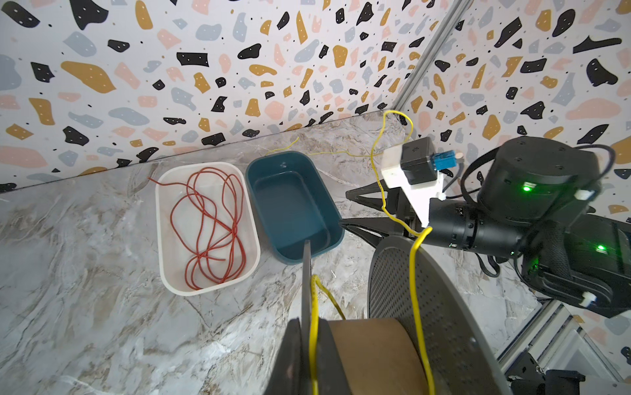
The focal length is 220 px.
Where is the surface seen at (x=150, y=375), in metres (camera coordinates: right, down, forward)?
(-0.257, 0.250, 0.354)

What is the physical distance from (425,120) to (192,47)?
2.396 feet

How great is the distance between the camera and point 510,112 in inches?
23.25

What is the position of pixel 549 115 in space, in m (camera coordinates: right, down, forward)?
(0.574, -0.209, 0.534)

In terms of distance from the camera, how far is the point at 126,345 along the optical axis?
363 mm

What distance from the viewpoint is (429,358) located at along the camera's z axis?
113 mm

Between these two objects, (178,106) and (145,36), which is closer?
(145,36)

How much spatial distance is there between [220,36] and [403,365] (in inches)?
20.19

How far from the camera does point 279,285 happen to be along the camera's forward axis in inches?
18.03

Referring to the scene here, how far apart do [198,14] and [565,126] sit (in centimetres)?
80.1

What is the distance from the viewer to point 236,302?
0.428 meters

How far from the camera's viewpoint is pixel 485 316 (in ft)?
1.772

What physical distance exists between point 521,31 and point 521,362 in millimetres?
720

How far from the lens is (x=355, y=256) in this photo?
52.6cm

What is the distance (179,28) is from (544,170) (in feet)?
1.677

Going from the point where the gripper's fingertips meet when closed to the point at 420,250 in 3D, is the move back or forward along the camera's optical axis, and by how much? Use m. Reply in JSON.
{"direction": "forward", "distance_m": 0.025}

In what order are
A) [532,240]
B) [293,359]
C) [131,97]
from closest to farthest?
[293,359], [532,240], [131,97]

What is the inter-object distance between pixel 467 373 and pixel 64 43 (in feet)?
1.793

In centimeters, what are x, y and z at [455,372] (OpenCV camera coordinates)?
(6.1, 6.4, 9.3)

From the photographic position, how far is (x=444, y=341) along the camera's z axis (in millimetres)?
101

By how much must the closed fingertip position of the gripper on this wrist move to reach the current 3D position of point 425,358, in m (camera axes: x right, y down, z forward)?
(0.060, 0.022, 0.020)

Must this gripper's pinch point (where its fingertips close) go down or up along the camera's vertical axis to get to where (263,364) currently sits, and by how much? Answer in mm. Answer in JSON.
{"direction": "down", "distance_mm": 208}

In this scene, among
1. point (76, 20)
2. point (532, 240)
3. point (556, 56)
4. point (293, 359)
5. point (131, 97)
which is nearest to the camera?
point (293, 359)

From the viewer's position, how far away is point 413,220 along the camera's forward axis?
0.865ft

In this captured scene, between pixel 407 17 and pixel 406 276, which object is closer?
pixel 406 276

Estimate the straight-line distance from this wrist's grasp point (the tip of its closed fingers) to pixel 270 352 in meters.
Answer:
0.374

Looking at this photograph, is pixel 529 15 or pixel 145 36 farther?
pixel 529 15
